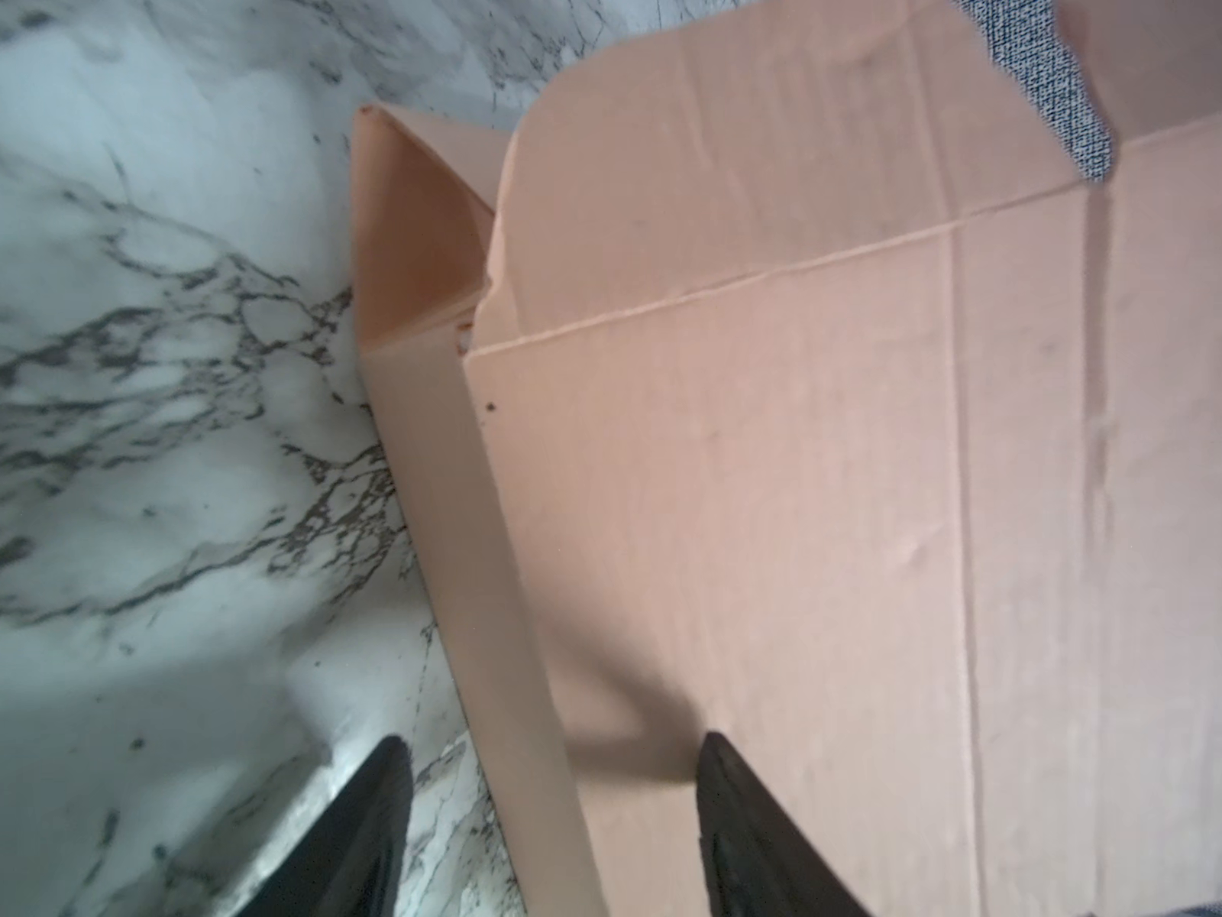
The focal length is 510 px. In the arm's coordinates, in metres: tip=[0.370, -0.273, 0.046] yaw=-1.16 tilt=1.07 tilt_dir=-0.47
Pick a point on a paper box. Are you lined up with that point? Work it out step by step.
Paper box: pixel (829, 476)
Spot straight below the gripper: (546, 757)
Offset right in the picture: about 0.012 m
Offset up in the picture: about 0.047 m
Picture right, in the arm's axes = (cos(yaw), sin(yaw)) = (cos(-1.16), sin(-1.16)) = (0.399, -0.917)
Picture up, in the arm's axes = (-sin(yaw), cos(yaw)) = (0.917, 0.399)
Move = offset right * picture right + offset up * picture up = 0.012 * (0.399, -0.917) + 0.047 * (0.917, 0.399) = (0.048, 0.008) m
Target = tip + move = (0.370, -0.273) + (0.048, 0.008) = (0.418, -0.265) m
Length of the move = sqrt(0.048^2 + 0.008^2) = 0.049 m
Lined up (within 0.02 m)? 0.049 >= 0.02, so no
